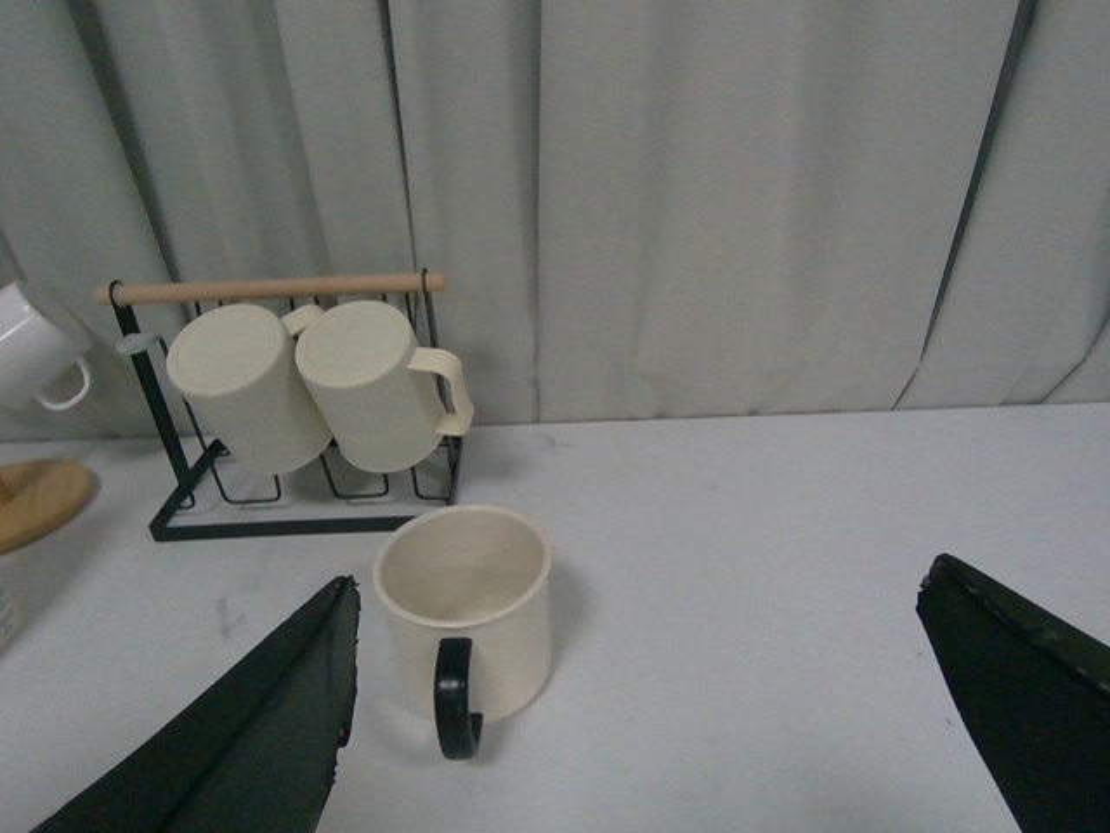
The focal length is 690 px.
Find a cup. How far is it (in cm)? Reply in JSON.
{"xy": [460, 577], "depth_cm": 43.2}
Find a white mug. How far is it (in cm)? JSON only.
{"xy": [44, 339], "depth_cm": 47.6}
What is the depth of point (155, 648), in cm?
42.7
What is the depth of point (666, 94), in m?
0.460
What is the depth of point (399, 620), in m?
0.332
